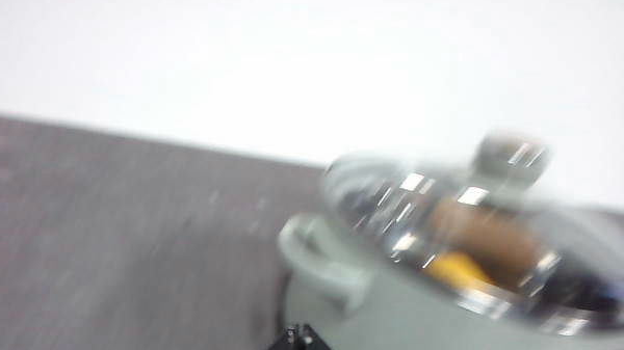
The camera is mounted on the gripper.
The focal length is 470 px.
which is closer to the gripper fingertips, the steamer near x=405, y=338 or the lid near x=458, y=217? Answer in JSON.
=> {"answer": "steamer"}
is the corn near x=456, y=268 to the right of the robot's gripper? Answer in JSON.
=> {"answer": true}
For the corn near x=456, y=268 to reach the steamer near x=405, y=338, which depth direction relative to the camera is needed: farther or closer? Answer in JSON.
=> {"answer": "closer"}
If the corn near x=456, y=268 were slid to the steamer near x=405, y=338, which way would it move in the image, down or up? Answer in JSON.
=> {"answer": "down"}
